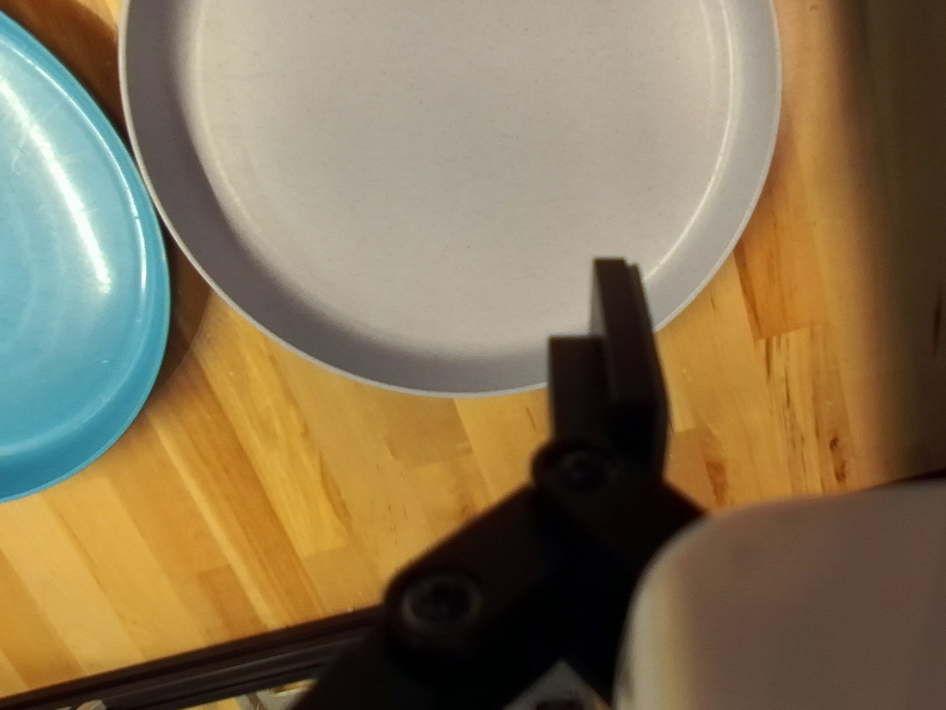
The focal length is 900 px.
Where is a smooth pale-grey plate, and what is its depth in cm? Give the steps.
Position in the image: (450, 48)
Opposite edges: (129, 125), (776, 125)
Span in pixels = 776 − 129 = 647 px
Actual span ≈ 25.1 cm
Distance from the camera = focal length × actual span / span in pixels = 900 × 25.1 / 647 = 34.9 cm
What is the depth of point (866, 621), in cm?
6.8
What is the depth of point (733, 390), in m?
0.42
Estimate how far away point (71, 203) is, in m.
0.38
